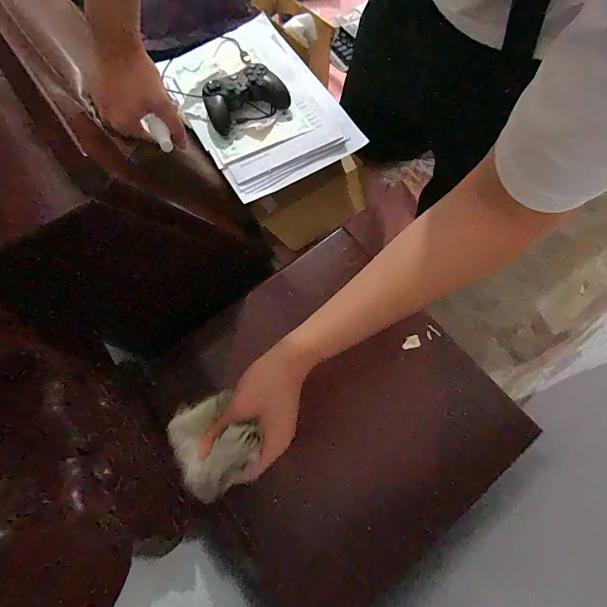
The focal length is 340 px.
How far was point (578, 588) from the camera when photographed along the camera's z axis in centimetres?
33.3

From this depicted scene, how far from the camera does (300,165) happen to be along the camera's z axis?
1.996ft

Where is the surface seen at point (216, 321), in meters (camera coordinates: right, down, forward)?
(-0.166, 0.034, 0.651)

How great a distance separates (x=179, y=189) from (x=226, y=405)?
0.44 m

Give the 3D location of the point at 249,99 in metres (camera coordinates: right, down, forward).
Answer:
(-0.097, -0.364, 0.611)

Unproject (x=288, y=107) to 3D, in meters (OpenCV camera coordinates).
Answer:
(-0.027, -0.361, 0.628)

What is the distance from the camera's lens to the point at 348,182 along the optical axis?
2.354 feet

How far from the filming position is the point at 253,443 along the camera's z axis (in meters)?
0.33

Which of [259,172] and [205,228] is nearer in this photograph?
[259,172]

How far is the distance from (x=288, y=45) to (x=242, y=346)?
1.981ft

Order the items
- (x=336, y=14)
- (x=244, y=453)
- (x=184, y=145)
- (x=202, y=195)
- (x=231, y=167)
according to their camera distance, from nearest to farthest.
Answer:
(x=244, y=453) < (x=184, y=145) < (x=231, y=167) < (x=202, y=195) < (x=336, y=14)

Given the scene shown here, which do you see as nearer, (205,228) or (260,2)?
(205,228)

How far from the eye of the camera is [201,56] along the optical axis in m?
0.68

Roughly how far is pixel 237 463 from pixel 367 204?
0.60 meters

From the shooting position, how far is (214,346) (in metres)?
0.64

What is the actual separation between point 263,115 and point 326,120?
114mm

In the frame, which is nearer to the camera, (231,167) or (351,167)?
(231,167)

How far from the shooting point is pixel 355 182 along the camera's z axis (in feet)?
2.35

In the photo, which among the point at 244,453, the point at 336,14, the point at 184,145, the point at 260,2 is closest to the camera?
the point at 244,453

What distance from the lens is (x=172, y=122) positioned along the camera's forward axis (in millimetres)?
434

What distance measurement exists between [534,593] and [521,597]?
17 mm

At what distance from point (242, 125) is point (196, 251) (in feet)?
0.80

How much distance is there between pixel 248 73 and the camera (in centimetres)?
61.0
